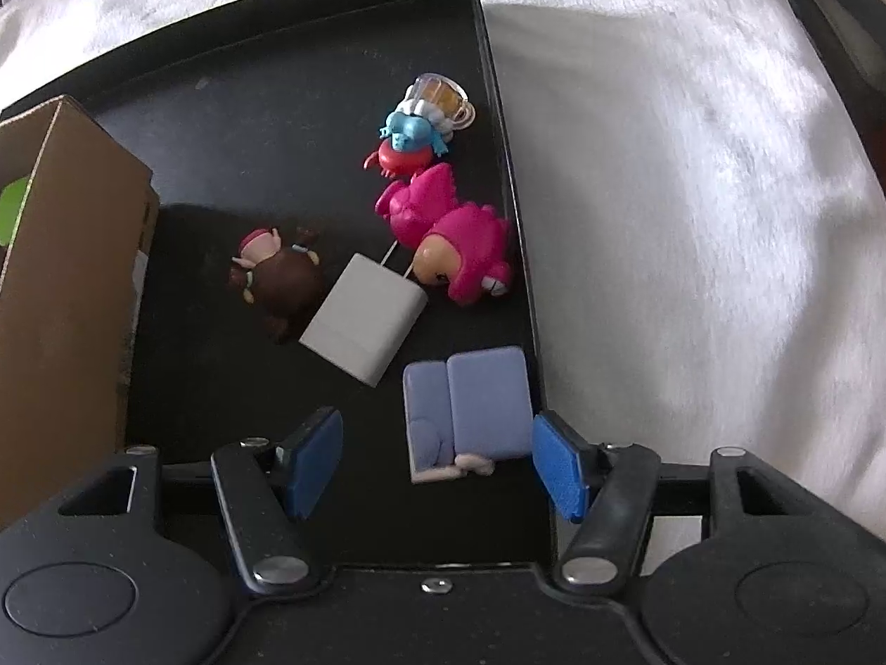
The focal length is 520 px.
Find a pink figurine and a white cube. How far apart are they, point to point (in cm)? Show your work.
Pink figurine: pixel (458, 245), depth ≈ 20.9 cm
White cube: pixel (363, 317), depth ≈ 21.9 cm
Offset across the image ≈ 4.9 cm
Depth offset = 21.9 − 20.9 = 1.0 cm
Total distance = √(offset across the image² + depth offset²) = √(4.9² + 1.0²) = 5.0 cm
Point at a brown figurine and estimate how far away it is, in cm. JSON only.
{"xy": [275, 279], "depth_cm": 22.3}
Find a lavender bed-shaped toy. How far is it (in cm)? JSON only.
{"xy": [467, 405], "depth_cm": 17.8}
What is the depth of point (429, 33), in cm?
29.1
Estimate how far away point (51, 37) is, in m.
0.444
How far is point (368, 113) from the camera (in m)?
0.275
